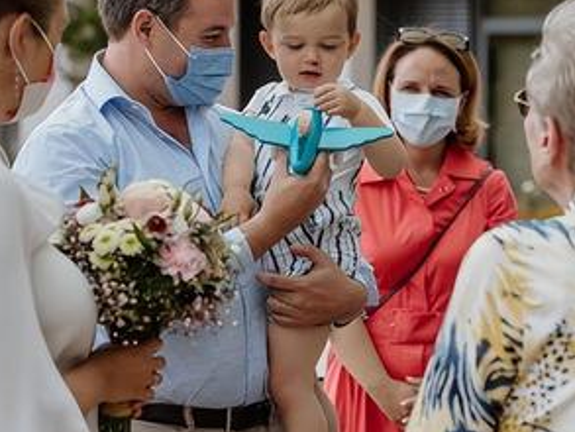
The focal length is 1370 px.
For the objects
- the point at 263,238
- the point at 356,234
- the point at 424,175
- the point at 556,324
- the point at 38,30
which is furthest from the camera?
the point at 424,175

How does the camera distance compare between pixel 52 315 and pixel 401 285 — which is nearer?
pixel 52 315

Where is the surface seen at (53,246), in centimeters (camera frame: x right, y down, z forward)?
(-45, 6, 264)

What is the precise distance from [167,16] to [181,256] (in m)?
0.81

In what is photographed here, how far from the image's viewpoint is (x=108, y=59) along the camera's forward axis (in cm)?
329

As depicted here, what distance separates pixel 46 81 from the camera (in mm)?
2792

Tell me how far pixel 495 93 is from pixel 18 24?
1671 centimetres

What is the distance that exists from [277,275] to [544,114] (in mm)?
1117

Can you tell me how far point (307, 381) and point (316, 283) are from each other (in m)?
0.25

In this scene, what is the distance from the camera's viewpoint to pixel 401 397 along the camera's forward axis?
4219 mm

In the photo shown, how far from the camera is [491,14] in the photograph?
1892 cm

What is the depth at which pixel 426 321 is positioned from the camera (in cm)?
429

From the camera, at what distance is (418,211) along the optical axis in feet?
14.3

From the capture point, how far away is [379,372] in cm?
425

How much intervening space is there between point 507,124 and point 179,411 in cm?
1607

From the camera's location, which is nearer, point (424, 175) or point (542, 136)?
point (542, 136)

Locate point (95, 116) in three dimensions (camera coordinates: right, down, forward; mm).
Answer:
(-442, -228, 3168)

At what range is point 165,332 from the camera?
9.92 ft

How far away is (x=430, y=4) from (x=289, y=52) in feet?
51.9

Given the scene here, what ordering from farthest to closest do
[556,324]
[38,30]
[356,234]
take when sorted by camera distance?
[356,234] > [38,30] > [556,324]

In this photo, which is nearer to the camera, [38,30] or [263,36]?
[38,30]

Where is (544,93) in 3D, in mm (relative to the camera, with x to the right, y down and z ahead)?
(441, -210, 2336)

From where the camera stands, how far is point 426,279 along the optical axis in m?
4.30
